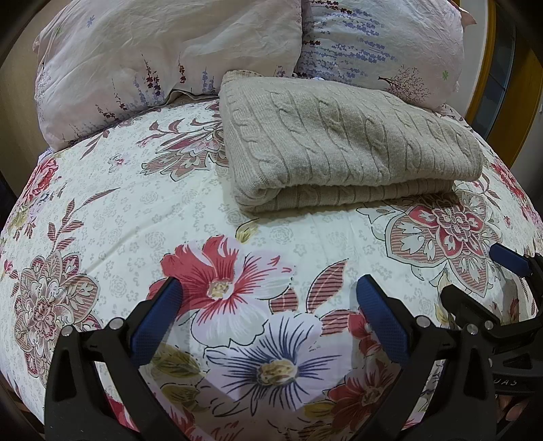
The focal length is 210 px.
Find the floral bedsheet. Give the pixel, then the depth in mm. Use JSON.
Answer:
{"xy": [170, 210], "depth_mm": 142}

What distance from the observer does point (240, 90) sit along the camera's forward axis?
14.3 cm

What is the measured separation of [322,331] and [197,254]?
0.282ft

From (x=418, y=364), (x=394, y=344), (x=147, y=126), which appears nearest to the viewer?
(x=418, y=364)

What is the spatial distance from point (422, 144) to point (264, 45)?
0.816ft

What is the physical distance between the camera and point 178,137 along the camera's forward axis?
8.13 inches

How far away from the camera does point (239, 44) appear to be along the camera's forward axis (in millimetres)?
209

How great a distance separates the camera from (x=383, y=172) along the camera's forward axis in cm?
13.2

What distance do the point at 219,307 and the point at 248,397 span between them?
2.11 inches

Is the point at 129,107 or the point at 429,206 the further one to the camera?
the point at 129,107

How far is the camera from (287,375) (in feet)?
0.282

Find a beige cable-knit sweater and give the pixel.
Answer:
(346,136)

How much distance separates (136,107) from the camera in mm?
248

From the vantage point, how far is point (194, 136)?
0.204 metres

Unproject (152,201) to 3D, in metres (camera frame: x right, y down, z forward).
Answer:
(-0.095, -0.017, 0.148)

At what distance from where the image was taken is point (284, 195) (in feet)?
0.439

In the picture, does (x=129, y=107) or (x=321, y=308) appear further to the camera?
(x=129, y=107)

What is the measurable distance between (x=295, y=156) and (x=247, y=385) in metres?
0.129

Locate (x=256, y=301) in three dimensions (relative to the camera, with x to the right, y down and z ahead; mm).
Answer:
(-8, 42, 108)
